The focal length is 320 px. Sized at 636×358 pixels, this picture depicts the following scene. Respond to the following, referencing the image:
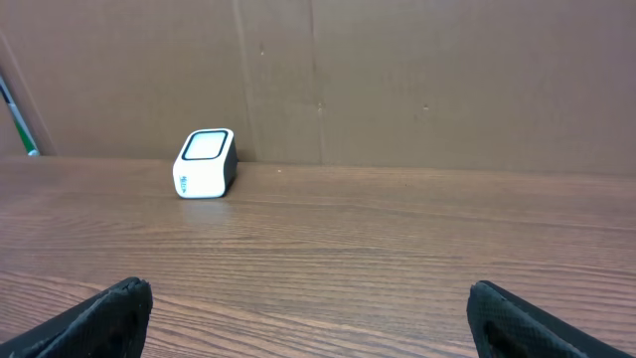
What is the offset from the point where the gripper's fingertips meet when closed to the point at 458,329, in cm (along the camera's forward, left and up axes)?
(19.6, -13.1, -10.3)

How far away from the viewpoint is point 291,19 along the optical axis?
0.556 m

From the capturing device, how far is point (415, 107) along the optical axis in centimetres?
56.6

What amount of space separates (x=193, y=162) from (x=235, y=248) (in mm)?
196

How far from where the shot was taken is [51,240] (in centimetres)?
47.5

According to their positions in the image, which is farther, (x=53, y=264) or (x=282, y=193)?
(x=282, y=193)

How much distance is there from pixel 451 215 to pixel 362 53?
304 millimetres

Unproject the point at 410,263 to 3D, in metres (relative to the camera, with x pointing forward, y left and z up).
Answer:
(0.374, -0.111, -0.099)

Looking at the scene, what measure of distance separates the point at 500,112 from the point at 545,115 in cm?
6.6

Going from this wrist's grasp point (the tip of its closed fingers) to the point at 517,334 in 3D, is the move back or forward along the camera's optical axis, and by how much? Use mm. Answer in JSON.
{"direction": "back", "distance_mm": 20}

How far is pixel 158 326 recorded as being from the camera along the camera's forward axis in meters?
0.318

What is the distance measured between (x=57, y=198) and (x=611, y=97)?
957mm

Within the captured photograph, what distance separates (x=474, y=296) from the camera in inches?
3.68

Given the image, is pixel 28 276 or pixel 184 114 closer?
pixel 28 276

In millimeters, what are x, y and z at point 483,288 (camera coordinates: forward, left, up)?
(89, -47, -31)

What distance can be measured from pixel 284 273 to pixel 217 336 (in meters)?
0.099

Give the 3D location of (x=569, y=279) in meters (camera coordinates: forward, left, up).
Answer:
(0.333, -0.266, -0.107)

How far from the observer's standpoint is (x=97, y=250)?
0.443m

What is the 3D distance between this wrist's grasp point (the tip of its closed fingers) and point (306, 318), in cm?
24.3

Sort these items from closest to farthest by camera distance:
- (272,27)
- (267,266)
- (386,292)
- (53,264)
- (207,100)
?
(386,292) < (267,266) < (53,264) < (272,27) < (207,100)

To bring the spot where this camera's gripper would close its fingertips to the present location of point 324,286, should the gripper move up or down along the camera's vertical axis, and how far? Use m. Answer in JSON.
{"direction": "down", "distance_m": 0.084}

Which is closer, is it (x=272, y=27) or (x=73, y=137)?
(x=272, y=27)

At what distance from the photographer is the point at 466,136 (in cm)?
56.5

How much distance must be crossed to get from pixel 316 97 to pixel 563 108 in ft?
1.332

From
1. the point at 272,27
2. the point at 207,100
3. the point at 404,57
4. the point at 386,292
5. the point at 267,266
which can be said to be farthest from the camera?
the point at 207,100

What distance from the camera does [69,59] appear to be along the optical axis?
2.419ft

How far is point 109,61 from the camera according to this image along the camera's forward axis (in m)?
0.704
